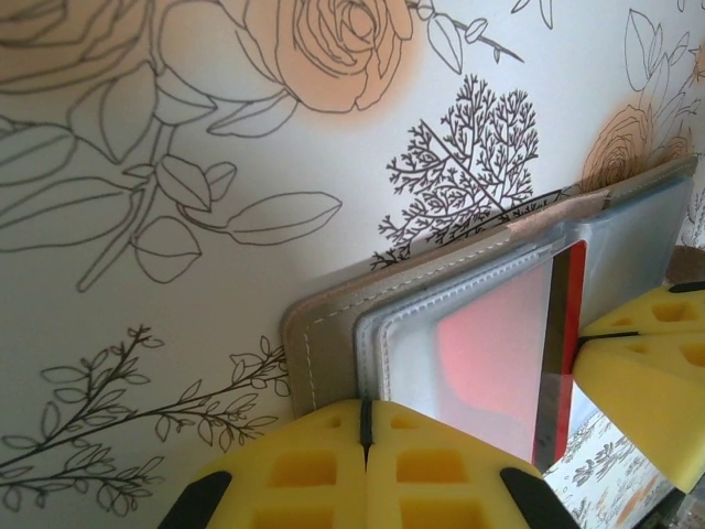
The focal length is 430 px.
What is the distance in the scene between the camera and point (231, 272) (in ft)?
0.223

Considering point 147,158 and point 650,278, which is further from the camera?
point 650,278

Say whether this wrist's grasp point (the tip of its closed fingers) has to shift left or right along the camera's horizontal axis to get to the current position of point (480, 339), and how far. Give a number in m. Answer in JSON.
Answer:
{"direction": "right", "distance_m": 0.028}

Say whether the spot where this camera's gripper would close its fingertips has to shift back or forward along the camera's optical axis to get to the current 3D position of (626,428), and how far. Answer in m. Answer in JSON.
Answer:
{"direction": "forward", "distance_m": 0.025}

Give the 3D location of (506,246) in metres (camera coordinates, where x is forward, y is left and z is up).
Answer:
(0.102, -0.036, 0.004)

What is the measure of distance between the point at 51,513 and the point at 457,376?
0.081 meters

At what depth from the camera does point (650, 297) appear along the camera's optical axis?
13.6 centimetres

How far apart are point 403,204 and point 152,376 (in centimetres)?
5.3

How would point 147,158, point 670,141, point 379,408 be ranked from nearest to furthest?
point 147,158 → point 379,408 → point 670,141

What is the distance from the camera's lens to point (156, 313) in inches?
2.49

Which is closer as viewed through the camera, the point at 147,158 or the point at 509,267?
the point at 147,158

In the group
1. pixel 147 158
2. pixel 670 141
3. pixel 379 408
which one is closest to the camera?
pixel 147 158

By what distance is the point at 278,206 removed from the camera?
6.9 centimetres

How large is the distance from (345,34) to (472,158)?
3.9cm

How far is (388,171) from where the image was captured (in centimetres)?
7.9

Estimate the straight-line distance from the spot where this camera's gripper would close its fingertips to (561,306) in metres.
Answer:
0.067

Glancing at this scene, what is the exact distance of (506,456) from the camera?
0.214 feet

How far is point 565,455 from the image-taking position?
0.673 ft

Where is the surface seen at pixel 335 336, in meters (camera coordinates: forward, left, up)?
(0.081, 0.004, -0.014)

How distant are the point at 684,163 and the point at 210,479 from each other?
172 mm

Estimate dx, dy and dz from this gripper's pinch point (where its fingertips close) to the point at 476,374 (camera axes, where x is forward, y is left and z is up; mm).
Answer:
(14, -28, 7)

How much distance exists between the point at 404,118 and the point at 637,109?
9.0 cm

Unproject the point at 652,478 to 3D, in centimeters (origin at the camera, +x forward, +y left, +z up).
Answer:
(37.9, -26.4, -19.0)

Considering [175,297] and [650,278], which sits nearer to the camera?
[175,297]

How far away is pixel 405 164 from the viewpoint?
0.265 feet

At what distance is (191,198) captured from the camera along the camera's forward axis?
60mm

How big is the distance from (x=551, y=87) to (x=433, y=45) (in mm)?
39
